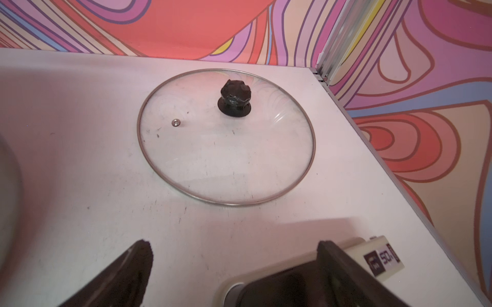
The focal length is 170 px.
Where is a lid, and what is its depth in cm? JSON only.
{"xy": [226, 133], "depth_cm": 23.6}
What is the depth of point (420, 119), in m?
0.254
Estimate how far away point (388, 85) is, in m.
0.293
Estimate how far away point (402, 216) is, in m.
0.210
